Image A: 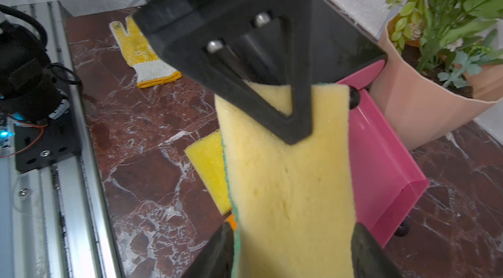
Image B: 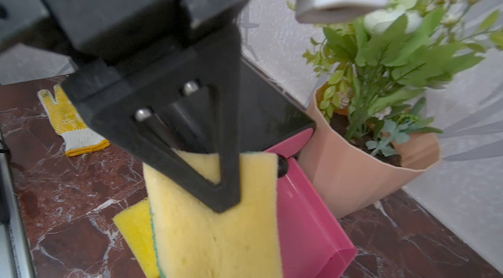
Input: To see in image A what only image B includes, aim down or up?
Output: up
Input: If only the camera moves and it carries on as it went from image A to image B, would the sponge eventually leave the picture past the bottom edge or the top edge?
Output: the bottom edge
